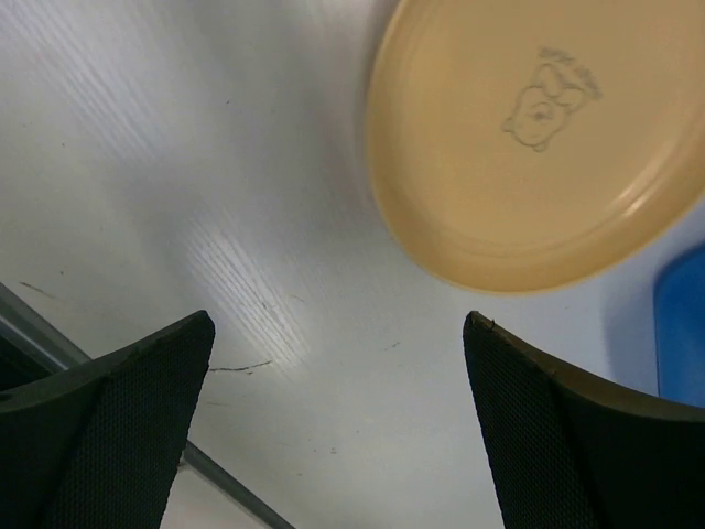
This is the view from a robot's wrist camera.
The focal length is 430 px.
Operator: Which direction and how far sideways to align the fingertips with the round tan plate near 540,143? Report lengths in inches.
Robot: Roughly 4 inches to the right.
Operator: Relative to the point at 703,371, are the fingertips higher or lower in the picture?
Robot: In the picture, the fingertips appear higher than the point at 703,371.
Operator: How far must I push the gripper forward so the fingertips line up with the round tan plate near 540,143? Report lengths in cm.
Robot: Approx. 11 centimeters.
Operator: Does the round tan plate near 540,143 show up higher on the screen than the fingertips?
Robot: Yes.
